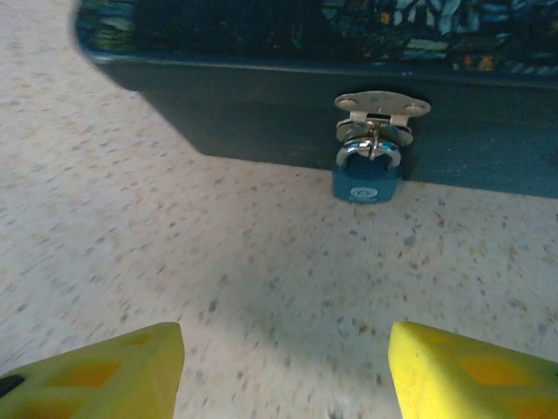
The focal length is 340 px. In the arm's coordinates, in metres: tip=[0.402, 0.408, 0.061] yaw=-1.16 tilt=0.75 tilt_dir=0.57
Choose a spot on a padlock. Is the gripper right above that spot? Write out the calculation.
Padlock: at (363, 179)
Spot straight below the gripper: (302, 330)
Error right in the image ~ 0.026 m
Error up in the image ~ 0.051 m
Image right, in the arm's axes = (cos(yaw), sin(yaw)) = (cos(-1.16), sin(-1.16)) = (0.399, -0.917)
Image up, in the arm's axes = (-sin(yaw), cos(yaw)) = (0.917, 0.399)
Move = error right * image right + error up * image up = 0.026 * (0.399, -0.917) + 0.051 * (0.917, 0.399) = (0.057, -0.003) m
Target = tip + move = (0.402, 0.408) + (0.057, -0.003) = (0.459, 0.405) m
Length of the move = sqrt(0.057**2 + (-0.003)**2) = 0.057 m
Lined up (within 0.02 m)? 0.057 >= 0.02, so no
